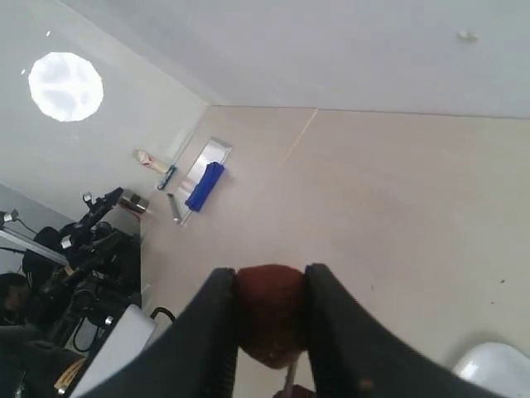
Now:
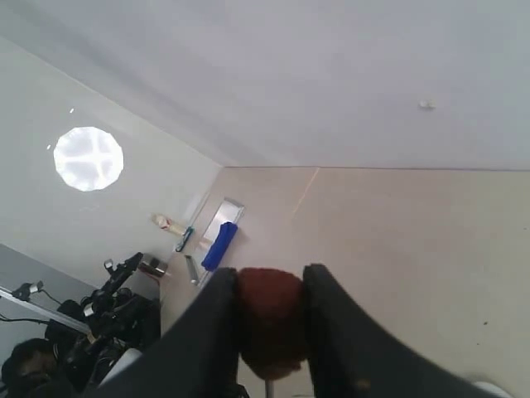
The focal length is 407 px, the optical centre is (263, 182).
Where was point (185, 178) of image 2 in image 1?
[170, 114]
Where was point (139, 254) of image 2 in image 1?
[119, 189]
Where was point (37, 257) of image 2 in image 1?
[12, 186]
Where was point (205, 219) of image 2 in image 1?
[190, 158]
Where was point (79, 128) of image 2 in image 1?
[55, 53]
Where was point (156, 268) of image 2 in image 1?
[137, 204]
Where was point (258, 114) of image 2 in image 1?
[259, 43]
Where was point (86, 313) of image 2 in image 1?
[64, 245]
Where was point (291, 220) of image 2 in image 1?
[283, 163]
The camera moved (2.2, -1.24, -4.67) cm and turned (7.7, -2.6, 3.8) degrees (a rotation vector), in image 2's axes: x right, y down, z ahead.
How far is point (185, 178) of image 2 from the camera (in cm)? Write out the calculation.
In image 1: (170, 114)
Lens distortion: small
Without the rotation = (170, 114) rotated by (-7.7, 2.6, -3.8) degrees = (188, 175)
Shift in x = 188 - 185 = 3 px, too small to triangulate
Depth ≈ 207.8 cm
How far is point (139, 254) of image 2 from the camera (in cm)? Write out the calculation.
In image 1: (119, 189)
Lens distortion: small
Without the rotation = (119, 189) rotated by (-7.7, 2.6, -3.8) degrees = (140, 253)
Shift in x = 140 - 139 = 1 px, too small to triangulate
Depth ≈ 179.2 cm
